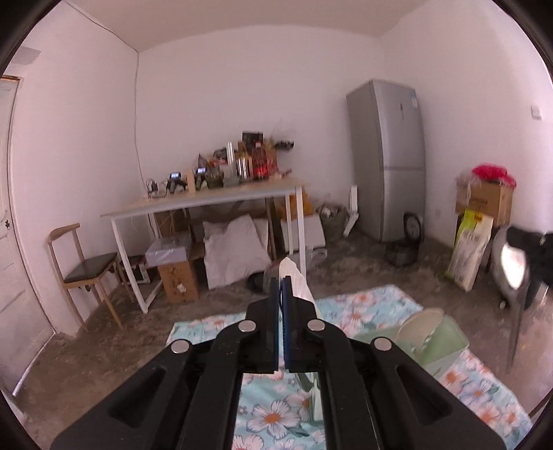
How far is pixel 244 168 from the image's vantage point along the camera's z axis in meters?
1.38

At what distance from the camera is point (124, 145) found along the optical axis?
1.73 m

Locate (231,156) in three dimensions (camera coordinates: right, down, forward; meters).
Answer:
(-0.318, -0.546, 1.425)

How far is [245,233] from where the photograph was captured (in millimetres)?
1588

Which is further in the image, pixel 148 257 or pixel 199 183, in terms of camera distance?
pixel 199 183

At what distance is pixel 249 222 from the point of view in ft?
5.29

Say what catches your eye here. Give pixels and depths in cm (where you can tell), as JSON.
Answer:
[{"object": "floral cloth", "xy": [366, 304], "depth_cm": 42.0}, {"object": "grey fridge", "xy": [391, 156], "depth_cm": 166.3}, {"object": "white-legged table", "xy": [207, 201], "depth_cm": 102.0}, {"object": "pale green utensil holder", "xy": [438, 340]}, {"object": "white spoon", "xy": [297, 280]}, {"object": "wooden chair", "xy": [83, 270]}]

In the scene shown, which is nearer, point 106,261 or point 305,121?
point 106,261

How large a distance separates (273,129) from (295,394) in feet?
7.31

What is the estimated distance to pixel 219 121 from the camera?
196.8 cm

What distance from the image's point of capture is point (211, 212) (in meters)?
1.96

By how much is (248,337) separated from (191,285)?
1400 mm

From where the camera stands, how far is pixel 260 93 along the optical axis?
191.5 centimetres

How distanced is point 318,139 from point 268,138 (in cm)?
54.3

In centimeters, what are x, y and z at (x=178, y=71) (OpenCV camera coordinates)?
(-113.8, -187.0, 173.5)

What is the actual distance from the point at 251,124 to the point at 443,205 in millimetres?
2153

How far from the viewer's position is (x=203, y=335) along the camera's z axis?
38.5cm

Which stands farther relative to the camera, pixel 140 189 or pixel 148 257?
pixel 140 189
